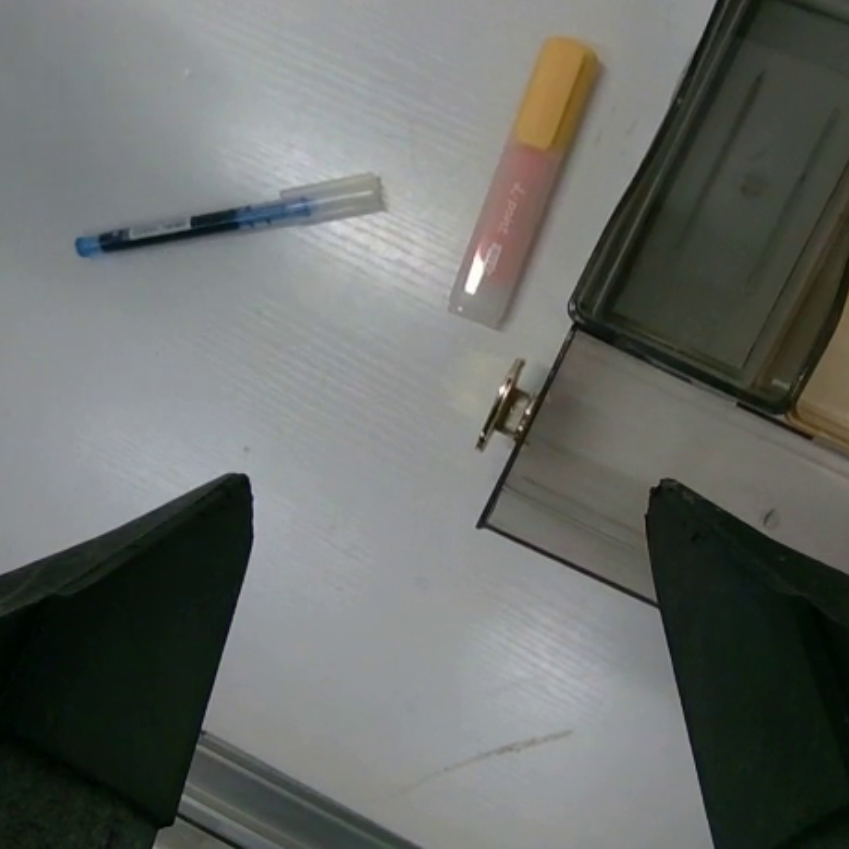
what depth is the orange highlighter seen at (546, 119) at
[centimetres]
The camera is 28.5 centimetres from the orange highlighter seen at (546, 119).
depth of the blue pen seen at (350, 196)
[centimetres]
Looks like 31.2 centimetres.
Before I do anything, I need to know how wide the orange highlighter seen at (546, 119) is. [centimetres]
About 2.3 centimetres, judging by the image.
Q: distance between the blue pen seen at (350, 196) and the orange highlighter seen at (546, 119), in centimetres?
Roughly 8.9 centimetres.
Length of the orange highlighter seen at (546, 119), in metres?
It measures roughly 0.116 metres.
